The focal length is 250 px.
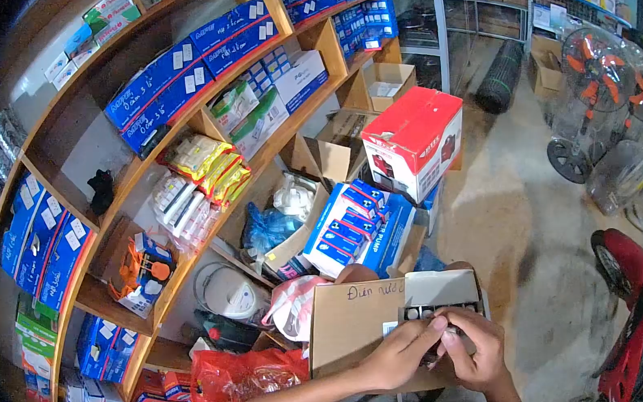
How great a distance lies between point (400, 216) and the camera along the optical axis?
833 millimetres

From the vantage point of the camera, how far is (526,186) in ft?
3.520

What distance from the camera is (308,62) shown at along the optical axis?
0.909 metres

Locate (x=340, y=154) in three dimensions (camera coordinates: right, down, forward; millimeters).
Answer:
(74, -184, 975)

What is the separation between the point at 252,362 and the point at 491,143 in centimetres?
177.8

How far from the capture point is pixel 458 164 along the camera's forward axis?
4.331ft

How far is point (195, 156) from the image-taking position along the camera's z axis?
2.059ft

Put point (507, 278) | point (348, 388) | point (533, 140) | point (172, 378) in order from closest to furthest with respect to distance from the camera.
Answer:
1. point (348, 388)
2. point (172, 378)
3. point (507, 278)
4. point (533, 140)

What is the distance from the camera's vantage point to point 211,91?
56.4cm

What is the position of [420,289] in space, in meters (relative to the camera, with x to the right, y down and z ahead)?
(0.152, 0.136, 0.347)

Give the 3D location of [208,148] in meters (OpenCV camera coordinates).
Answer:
(-0.320, -0.147, 0.642)

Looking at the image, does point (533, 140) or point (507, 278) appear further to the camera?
point (533, 140)

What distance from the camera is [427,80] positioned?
1529mm

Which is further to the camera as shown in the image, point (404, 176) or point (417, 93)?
point (417, 93)

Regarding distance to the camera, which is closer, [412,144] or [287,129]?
[412,144]

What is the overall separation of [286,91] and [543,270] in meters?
1.396

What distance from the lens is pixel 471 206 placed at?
44.53 inches

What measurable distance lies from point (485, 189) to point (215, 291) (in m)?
1.409

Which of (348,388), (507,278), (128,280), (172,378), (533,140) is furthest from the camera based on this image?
(533,140)

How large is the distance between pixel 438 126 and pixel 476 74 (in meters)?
1.659

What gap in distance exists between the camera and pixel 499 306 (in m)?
0.822

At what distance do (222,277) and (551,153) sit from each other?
2015mm

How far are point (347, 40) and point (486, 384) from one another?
1375 millimetres
